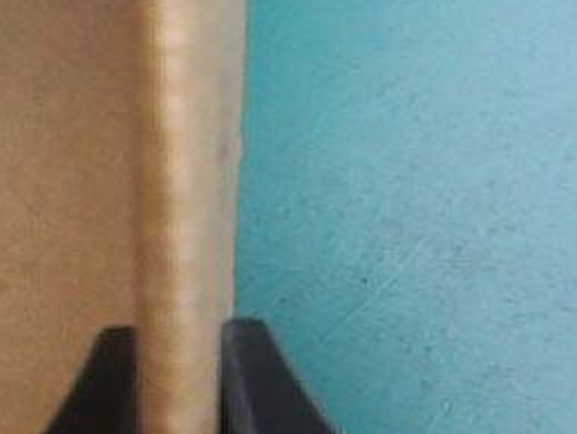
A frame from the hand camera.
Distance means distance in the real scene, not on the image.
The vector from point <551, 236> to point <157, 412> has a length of 32 cm.
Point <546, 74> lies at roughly 41 cm from the camera.
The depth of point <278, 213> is 41 cm.
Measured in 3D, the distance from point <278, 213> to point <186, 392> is 32 cm.
